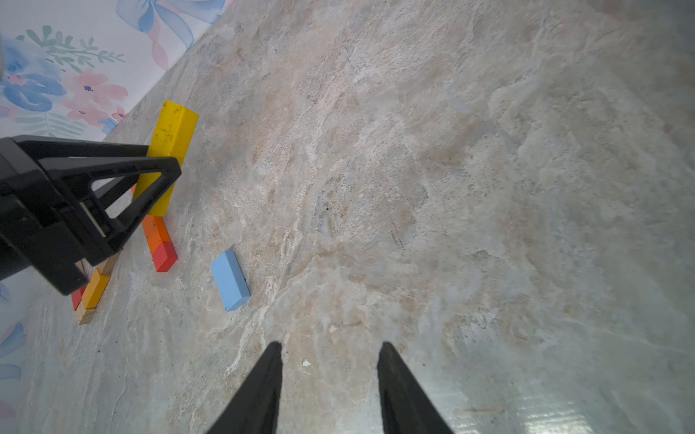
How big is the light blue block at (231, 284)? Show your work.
Physical span: about 6.3 cm
Edge pixels: (221, 254), (239, 307)
Span in the image = sqrt((239 - 221)^2 + (307 - 254)^2) = 56 px
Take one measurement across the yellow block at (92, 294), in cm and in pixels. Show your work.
Physical span: about 6.3 cm
Edge pixels: (86, 308), (102, 274)
Span in the image = sqrt((102 - 86)^2 + (308 - 274)^2) = 38 px
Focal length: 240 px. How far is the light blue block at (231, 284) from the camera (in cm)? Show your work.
Depth = focal length * physical span / span in the image = 240 * 6.3 / 56 = 27.0 cm
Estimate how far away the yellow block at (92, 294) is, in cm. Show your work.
Depth = focal length * physical span / span in the image = 240 * 6.3 / 38 = 39.8 cm
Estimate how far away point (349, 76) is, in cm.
27.9
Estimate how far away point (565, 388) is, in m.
0.16
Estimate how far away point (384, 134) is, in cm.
24.6
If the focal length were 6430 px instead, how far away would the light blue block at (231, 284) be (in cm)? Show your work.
Depth = focal length * physical span / span in the image = 6430 * 6.3 / 56 = 723.4 cm
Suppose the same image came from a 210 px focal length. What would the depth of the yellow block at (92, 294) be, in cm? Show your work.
Depth = focal length * physical span / span in the image = 210 * 6.3 / 38 = 34.8 cm
